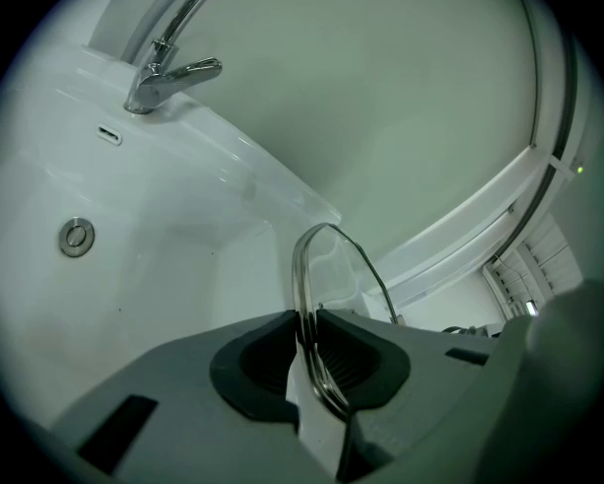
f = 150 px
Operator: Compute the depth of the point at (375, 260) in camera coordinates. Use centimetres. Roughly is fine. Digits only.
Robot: 110
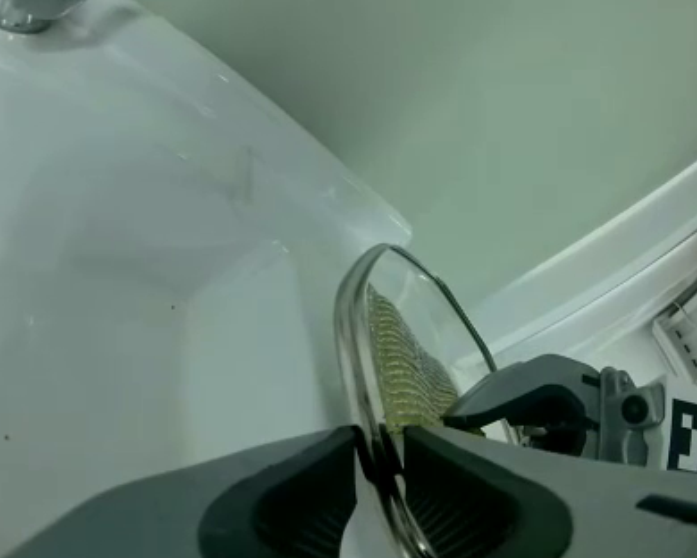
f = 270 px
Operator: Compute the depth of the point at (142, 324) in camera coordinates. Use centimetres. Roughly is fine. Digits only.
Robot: 20
